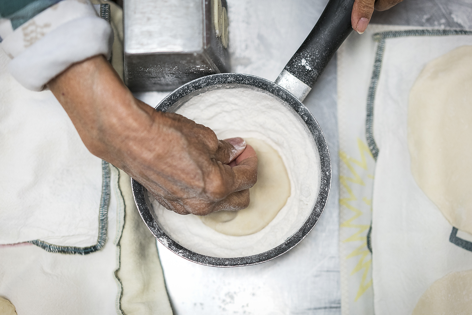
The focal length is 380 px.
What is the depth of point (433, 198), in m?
0.449
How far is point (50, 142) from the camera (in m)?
0.430
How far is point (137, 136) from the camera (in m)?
0.285
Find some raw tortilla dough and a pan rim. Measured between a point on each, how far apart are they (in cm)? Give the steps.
Raw tortilla dough: at (259, 195), depth ≈ 43.2 cm
Pan rim: at (318, 142), depth ≈ 37.3 cm
Offset in the image plane ≈ 7.9 cm
Depth offset = 43.2 - 37.3 = 5.9 cm
Straight-line distance = √(offset in the image plane² + depth offset²) = √(7.9² + 5.9²) = 9.9 cm
